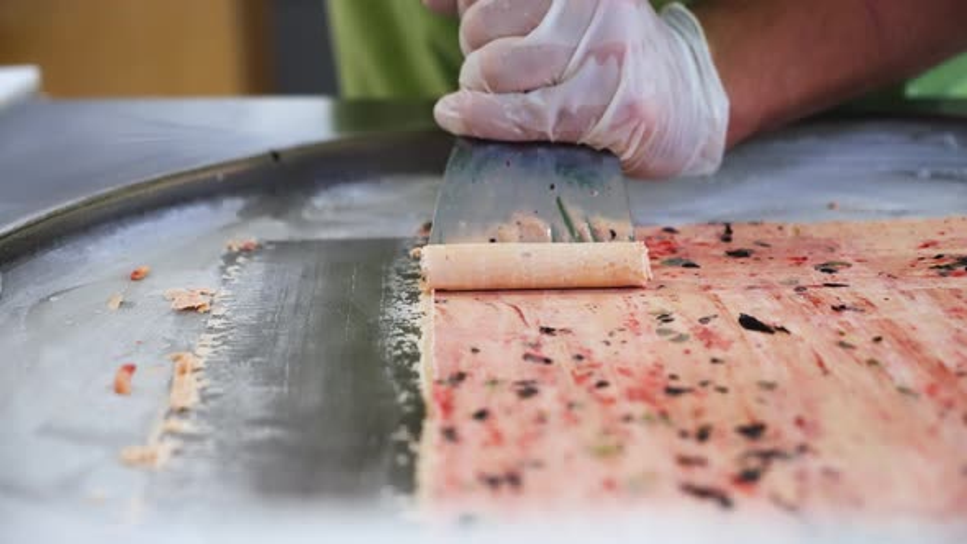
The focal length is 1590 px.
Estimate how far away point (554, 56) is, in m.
0.80
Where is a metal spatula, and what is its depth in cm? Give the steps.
Pixel: (530, 195)
Endpoints: (440, 194), (626, 195)
Size in the image = √((626 − 440)² + (195 − 194)²) = 186 px
Real size ≈ 9.1 cm
Distance from the camera = focal length × real size ÷ size in the image = 1590 × 9.1 ÷ 186 = 77.8 cm
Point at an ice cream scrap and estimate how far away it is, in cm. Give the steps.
Pixel: (184, 382)
Endpoints: (182, 410), (187, 353)
Size in the image = √((187 − 182)² + (410 − 353)²) = 57 px
Real size ≈ 2.4 cm
Distance from the camera = focal length × real size ÷ size in the image = 1590 × 2.4 ÷ 57 = 66.9 cm
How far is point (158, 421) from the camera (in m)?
0.62
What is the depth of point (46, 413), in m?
0.63
